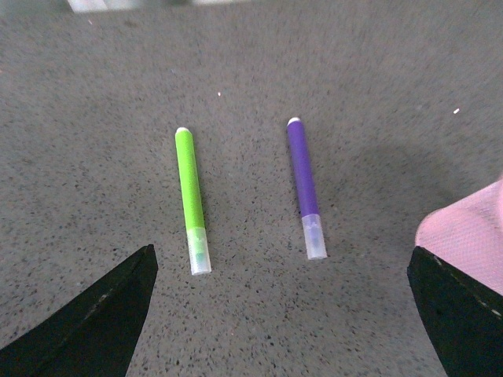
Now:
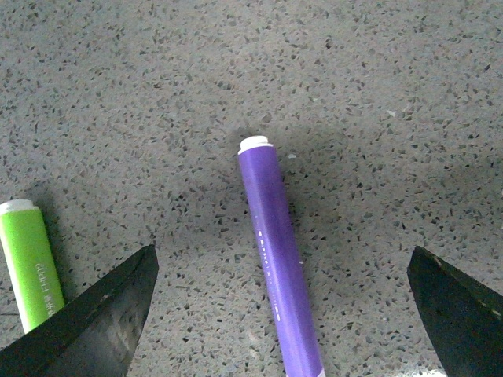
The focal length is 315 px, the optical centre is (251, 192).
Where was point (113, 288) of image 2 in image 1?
on the gripper
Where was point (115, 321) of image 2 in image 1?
on the gripper
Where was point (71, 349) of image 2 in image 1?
on the gripper
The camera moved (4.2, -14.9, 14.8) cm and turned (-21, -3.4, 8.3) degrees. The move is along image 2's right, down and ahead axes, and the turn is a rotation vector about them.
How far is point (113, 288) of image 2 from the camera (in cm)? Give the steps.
Match in image 1: it moves with the camera, so can't triangulate
Depth by eye ≈ 7.5 cm
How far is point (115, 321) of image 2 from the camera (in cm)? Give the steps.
Match in image 1: it moves with the camera, so can't triangulate
Depth by eye ≈ 7.4 cm
